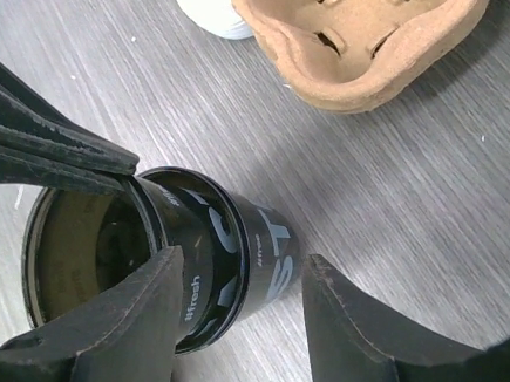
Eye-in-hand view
From the jaws, how far left or right is the brown pulp cup carrier at column 353, row 9 (centimeters)? Format: JSON Count left as positive.
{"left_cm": -5.9}
tool tip to the black cup at column 87, row 240, distance please
I need it in centimeters. Format: JSON
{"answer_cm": 9.7}
From where this photo was taken, how far away is the brown pulp cup carrier at column 353, row 9 (centimeters)? Format: JSON
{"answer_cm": 25.0}
